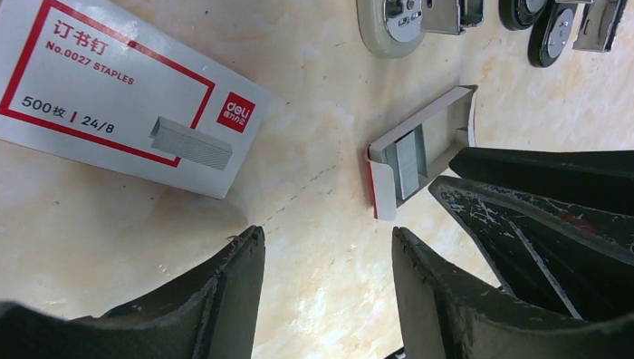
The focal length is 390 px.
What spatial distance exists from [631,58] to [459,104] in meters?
0.296

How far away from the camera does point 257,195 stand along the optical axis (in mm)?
152

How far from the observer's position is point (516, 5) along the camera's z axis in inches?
7.76

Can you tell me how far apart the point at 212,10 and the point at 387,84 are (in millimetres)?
85

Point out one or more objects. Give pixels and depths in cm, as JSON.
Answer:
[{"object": "printed box sleeve", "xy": [110, 96], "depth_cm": 9.6}, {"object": "staples", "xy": [408, 163], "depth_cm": 19.2}]

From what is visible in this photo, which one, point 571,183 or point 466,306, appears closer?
point 466,306

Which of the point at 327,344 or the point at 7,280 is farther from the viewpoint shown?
the point at 327,344

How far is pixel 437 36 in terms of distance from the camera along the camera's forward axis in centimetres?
18.1

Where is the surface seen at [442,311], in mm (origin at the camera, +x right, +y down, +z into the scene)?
(27, 29, 83)

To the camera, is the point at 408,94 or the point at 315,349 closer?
the point at 408,94

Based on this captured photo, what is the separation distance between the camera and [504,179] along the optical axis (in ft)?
0.532

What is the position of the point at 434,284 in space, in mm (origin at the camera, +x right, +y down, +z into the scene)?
(28, 25, 91)

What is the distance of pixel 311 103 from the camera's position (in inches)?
5.92

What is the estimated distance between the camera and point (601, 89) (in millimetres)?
349

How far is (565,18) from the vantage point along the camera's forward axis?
23.2 cm

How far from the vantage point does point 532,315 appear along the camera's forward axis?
0.068m

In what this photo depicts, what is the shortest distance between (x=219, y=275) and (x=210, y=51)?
6.7 centimetres

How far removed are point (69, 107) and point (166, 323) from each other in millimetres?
59
